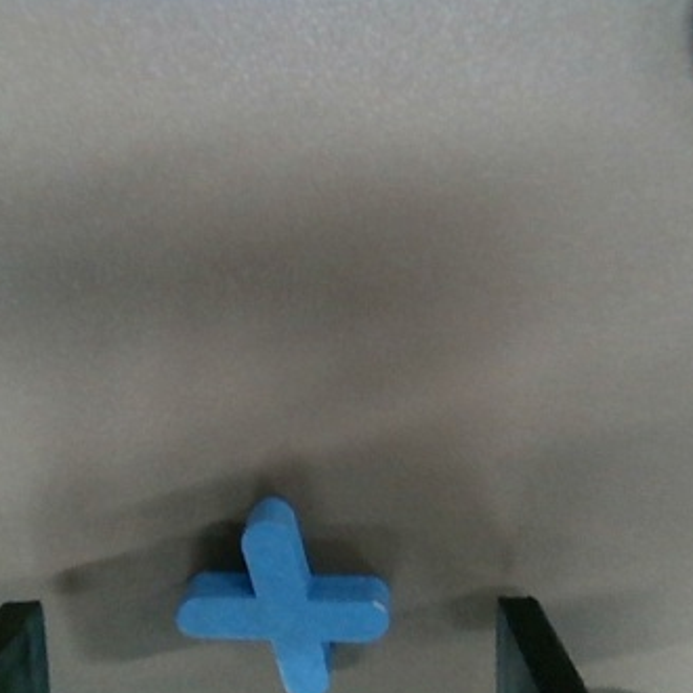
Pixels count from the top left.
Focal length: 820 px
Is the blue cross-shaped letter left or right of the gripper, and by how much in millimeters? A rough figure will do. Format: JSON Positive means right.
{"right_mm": 4}

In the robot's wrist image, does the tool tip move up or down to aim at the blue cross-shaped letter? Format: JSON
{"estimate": "up"}

